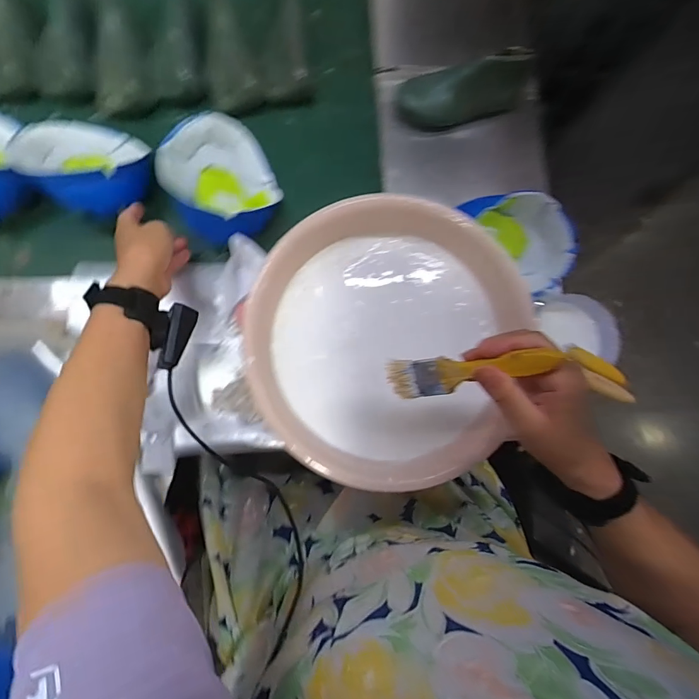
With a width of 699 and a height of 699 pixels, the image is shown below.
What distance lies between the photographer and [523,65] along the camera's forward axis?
0.52 m

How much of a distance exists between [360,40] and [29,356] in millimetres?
664

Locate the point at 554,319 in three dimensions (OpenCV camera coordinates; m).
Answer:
(0.294, -0.043, 0.562)

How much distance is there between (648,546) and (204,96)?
766 mm

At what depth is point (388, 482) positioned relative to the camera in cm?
39.3

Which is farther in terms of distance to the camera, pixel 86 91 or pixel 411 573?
pixel 86 91

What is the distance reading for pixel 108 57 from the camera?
0.57 metres

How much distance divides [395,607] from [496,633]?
0.232 ft

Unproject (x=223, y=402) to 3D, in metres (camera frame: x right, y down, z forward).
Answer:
(-0.162, 0.068, 0.506)

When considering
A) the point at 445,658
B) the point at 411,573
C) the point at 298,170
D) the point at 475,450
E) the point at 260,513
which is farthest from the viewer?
the point at 298,170

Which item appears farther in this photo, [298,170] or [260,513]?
[298,170]

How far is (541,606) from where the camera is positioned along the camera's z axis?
275 millimetres

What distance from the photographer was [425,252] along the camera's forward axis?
0.47 metres

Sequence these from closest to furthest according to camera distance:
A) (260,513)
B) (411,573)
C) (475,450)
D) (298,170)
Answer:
(411,573) → (475,450) → (260,513) → (298,170)

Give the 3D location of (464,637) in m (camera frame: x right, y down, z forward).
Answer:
(0.075, 0.188, 0.257)

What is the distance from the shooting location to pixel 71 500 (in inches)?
10.45

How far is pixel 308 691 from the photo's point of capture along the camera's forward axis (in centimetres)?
25.0

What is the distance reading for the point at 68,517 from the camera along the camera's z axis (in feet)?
0.85

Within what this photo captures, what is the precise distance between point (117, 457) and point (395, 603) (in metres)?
0.24

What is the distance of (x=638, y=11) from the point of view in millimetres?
737

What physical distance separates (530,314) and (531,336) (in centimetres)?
12.9

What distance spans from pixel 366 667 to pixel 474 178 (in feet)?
1.99

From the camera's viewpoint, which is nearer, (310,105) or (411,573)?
(411,573)
